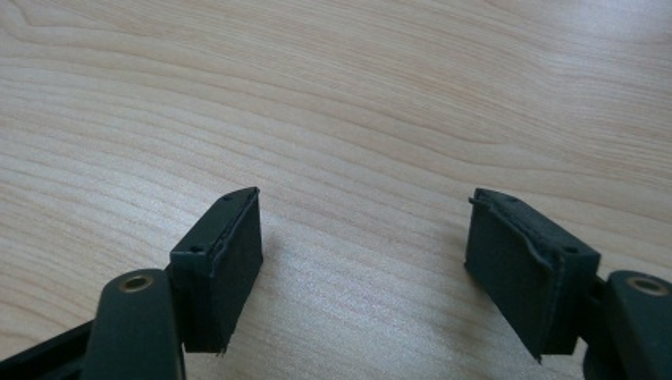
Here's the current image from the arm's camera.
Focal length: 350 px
(1) Say the depth of pixel <374, 206>.
Solution: Roughly 4.5 in
(2) How far into the scene is pixel <430, 300>, counting from the camera?
Solution: Roughly 3.9 in
(3) At what distance from the camera does pixel <493, 174> appear?
Solution: Roughly 4.8 in
(4) Is the distance from the camera to pixel <110, 56> smaller than the distance from the camera to pixel <64, 263>? Answer yes or no.
Solution: No
